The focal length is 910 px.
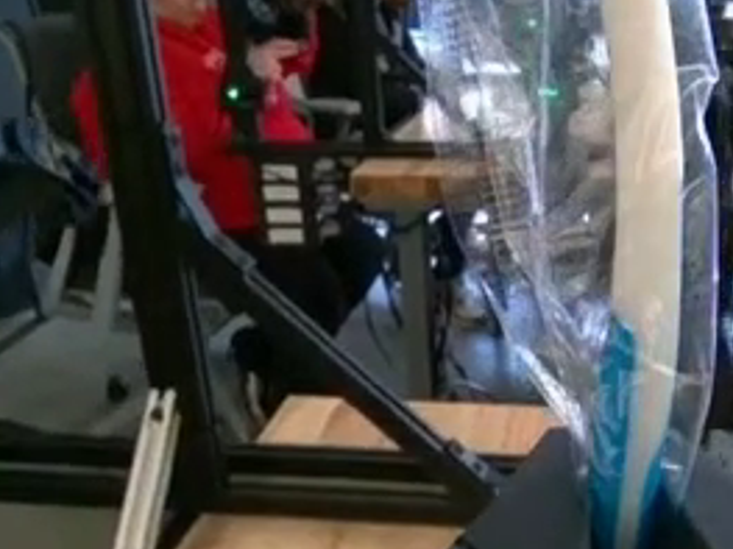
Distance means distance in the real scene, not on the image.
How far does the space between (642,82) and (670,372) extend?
0.03 metres

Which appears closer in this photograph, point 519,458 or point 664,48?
point 664,48

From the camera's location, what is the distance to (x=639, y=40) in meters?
0.08

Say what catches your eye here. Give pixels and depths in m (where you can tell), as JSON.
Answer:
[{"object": "plastic-wrapped toothbrush", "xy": [625, 160]}, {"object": "handle", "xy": [622, 475], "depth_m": 0.084}]

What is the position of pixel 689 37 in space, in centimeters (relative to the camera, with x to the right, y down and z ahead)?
(3.2, -2.3, 8.6)

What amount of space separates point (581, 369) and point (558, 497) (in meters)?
0.02

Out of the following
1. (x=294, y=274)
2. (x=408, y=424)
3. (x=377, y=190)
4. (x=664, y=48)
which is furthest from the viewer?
(x=294, y=274)

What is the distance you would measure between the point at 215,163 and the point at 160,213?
1.28 m

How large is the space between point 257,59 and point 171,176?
129.8 cm

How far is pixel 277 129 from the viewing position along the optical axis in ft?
6.26

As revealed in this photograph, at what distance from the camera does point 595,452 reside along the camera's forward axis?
86 millimetres

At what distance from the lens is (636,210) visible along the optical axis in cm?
8.5

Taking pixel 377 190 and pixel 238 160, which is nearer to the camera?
pixel 377 190

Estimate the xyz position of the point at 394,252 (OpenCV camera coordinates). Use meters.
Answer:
(0.062, -0.043, 1.804)

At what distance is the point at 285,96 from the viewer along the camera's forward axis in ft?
6.36

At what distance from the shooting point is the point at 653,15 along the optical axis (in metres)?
0.08

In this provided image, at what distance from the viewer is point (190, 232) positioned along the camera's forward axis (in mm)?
638

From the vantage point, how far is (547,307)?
9.8cm
